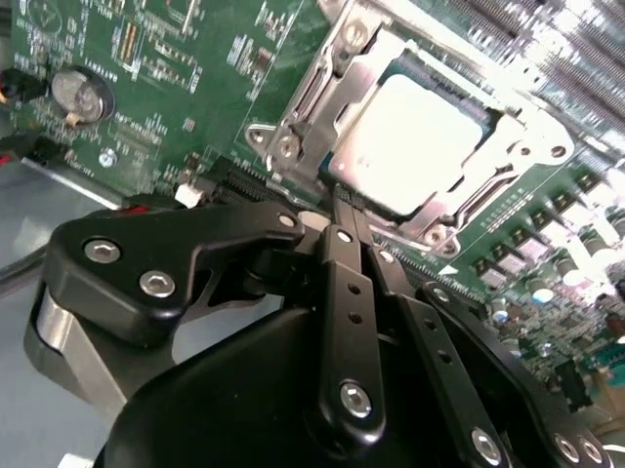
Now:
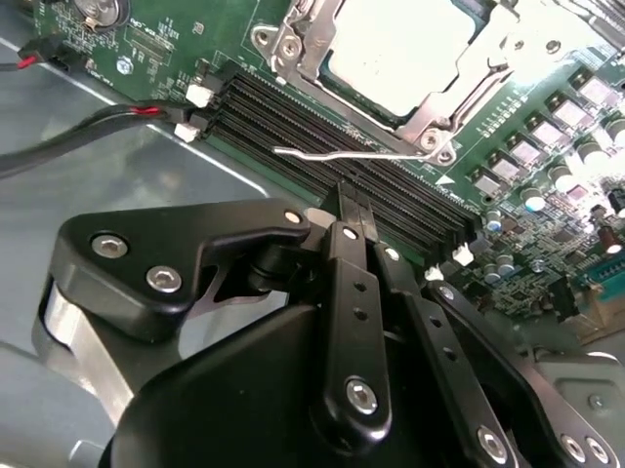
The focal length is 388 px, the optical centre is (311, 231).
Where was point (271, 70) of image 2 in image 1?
[267, 167]
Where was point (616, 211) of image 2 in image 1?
[623, 299]
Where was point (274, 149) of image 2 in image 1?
hidden
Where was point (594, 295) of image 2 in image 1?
[603, 380]
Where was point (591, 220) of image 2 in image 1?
[598, 308]
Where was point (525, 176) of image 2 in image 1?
[531, 267]
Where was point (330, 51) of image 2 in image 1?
[331, 152]
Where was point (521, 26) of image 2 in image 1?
[528, 134]
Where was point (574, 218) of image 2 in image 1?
[580, 306]
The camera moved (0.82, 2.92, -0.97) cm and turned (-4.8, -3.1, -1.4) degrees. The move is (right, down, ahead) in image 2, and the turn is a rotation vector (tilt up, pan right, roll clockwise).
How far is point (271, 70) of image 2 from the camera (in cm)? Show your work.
Match in image 1: (267, 167)
Lens distortion: small
With the camera's turn undone = (267, 167) rotated by (4.8, 3.1, 1.4) degrees = (290, 133)
Shift in y = 133 - 70 = 63 px
Pixels from centre = 133 - 231 = -98 px
Depth = (focal length × move down - pixels from centre × move ahead) / shift = (388 × 2.92 - (-98) × (-0.97)) / 63 = (1132.96 - 95.06) / 63 = 1037.9 / 63 = 16.5 cm
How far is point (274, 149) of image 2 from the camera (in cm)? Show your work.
Match in image 1: hidden, so can't triangulate
Estimated depth ≈ 18.9 cm
